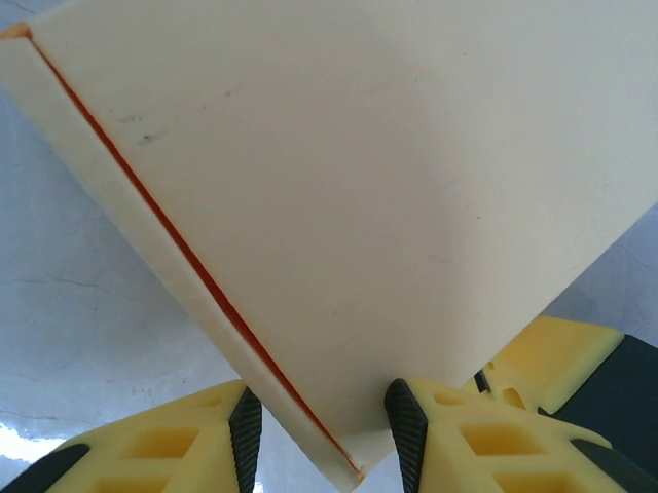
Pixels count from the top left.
1. Please estimate how far the box seen at (370, 205) lies from the spot at pixel (267, 77). I need it in millimetres.
Best guess: 35 mm.
2. How far does the camera sit from the box seen at (370, 205) (millimetres)?
91 mm or so.
3. distance from camera to the spot at pixel (267, 77) (millimetres)?
It's about 84 mm away.
4. Depth reading at the spot at pixel (81, 107) (millimetres)?
I'd estimate 73 mm.
5. Give me the range from the camera to the spot at pixel (616, 433). I need it in millimetres.
Its depth is about 99 mm.
6. Tell me the distance from the viewpoint to the spot at pixel (66, 377). I need it in millimetres.
98 mm.
7. How far is the spot at pixel (385, 143) from me, looking through this camera (millimetres)?
92 mm from the camera.
